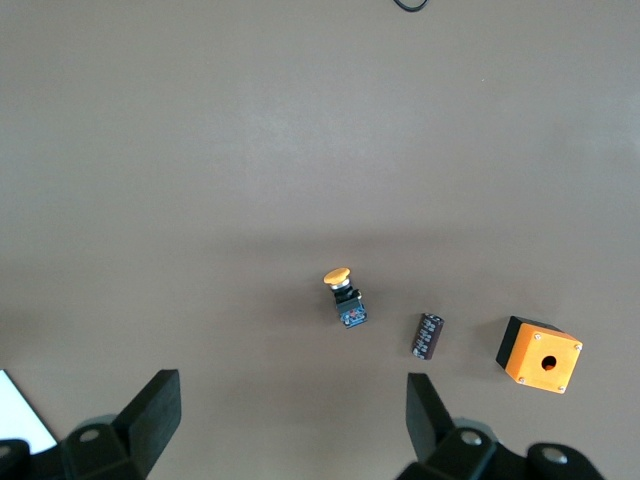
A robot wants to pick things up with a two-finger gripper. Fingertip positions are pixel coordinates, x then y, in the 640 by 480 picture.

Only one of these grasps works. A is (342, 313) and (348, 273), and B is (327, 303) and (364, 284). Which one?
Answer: B

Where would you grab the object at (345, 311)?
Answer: [[328, 303], [364, 286]]

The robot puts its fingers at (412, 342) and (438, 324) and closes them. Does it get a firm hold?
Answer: No

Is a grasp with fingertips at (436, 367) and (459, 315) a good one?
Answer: No

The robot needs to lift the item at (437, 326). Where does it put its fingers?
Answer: [[412, 359], [436, 306]]

